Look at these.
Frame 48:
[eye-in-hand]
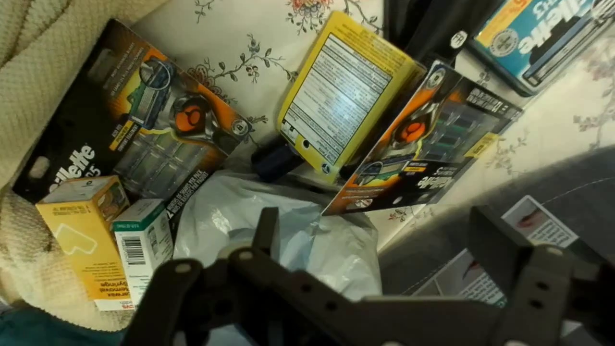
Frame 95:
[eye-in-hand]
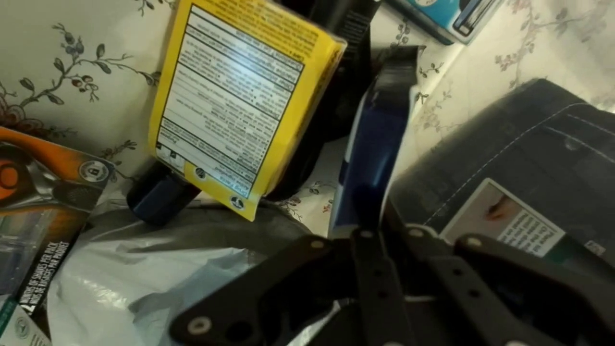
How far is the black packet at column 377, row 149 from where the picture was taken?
about 0.125 meters
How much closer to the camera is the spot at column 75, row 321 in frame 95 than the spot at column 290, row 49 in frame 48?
0.064 meters
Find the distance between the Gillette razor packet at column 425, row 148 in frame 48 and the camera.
about 0.283 meters
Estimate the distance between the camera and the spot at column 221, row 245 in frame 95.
about 0.236 meters
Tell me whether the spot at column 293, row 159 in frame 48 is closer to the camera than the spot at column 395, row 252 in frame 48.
yes
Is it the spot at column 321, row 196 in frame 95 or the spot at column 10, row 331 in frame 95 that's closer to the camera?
the spot at column 10, row 331 in frame 95
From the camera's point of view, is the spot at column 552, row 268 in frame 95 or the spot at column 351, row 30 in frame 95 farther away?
the spot at column 351, row 30 in frame 95
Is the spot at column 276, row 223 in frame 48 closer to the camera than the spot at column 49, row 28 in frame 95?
yes
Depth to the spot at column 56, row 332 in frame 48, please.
about 0.341 meters
